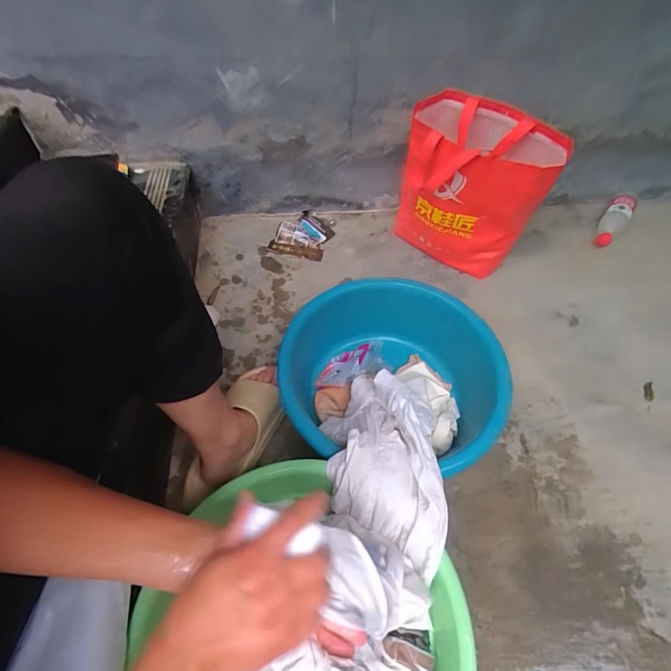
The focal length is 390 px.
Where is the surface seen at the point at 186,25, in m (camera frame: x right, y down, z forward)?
(-0.255, -0.531, 0.668)

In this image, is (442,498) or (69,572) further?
(442,498)

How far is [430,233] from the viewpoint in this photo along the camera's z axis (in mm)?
904

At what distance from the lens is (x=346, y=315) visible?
77.7cm

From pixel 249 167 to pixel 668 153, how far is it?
108.4cm

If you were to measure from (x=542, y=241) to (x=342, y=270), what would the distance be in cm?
52.7

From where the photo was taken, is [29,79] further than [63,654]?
Yes

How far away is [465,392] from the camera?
0.760 meters

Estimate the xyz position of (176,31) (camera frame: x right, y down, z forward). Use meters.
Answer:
(-0.278, -0.533, 0.683)

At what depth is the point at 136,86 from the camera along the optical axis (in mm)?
781

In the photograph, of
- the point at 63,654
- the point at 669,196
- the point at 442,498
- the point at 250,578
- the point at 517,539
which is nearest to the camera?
the point at 250,578

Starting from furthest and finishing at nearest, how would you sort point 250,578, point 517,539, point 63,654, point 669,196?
point 669,196 > point 517,539 > point 63,654 > point 250,578

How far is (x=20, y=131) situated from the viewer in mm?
764

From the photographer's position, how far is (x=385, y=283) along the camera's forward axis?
2.384 feet

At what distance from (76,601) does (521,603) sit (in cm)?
57.9

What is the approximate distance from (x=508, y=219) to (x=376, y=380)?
458 mm

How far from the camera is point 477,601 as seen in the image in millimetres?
572

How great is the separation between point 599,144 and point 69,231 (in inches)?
47.00

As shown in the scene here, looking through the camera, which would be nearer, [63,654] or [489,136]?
[63,654]

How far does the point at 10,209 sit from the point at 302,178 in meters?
0.715

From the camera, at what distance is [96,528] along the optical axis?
1.047 feet

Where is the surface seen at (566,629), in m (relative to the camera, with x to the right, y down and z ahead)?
(0.329, 0.418, 0.554)

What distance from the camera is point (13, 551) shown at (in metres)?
0.295
